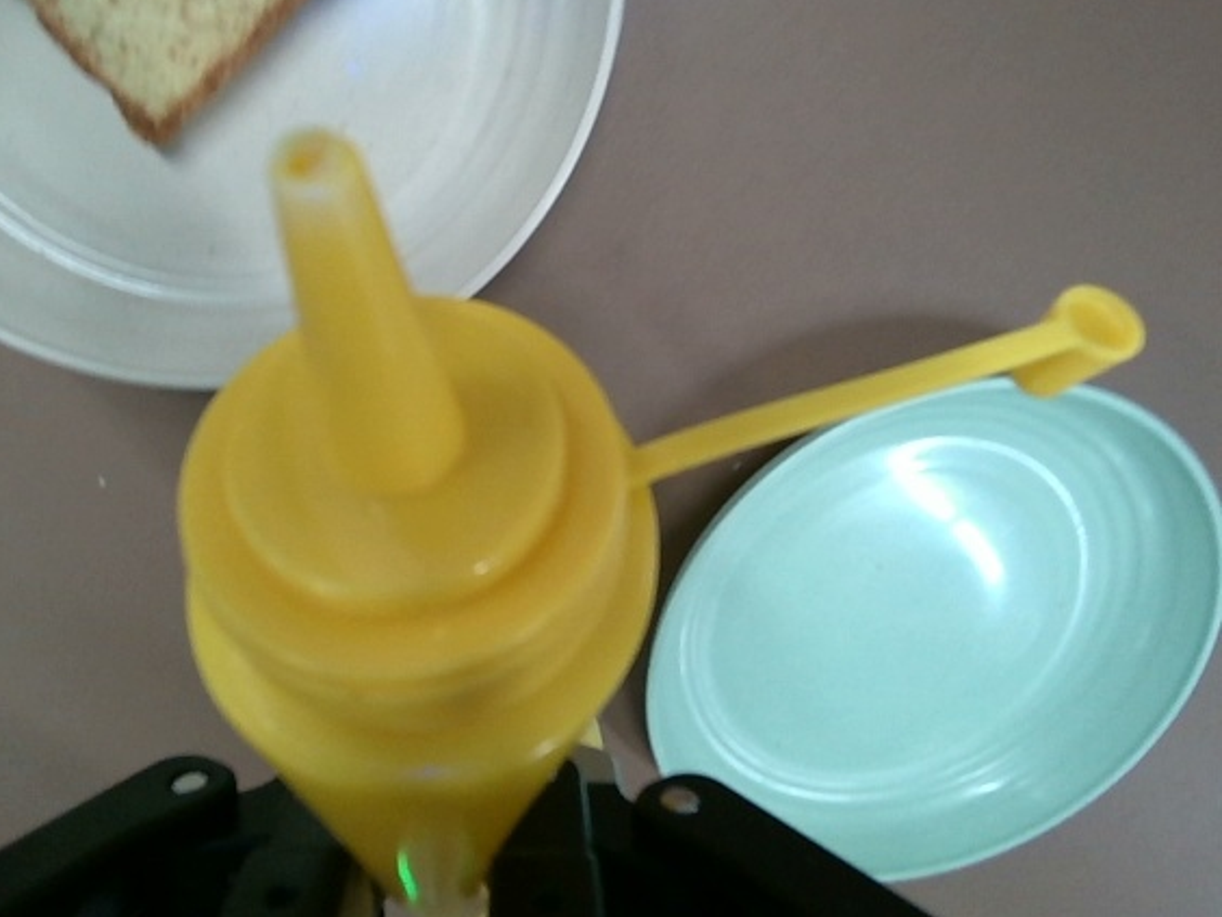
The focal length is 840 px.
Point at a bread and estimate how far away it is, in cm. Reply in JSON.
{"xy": [154, 9], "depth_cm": 18.3}
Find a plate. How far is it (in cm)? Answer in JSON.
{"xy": [945, 618], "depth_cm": 29.7}
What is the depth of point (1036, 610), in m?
0.30
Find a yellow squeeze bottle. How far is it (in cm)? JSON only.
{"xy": [421, 536], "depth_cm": 8.4}
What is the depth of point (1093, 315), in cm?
20.5
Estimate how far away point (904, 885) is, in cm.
35.4
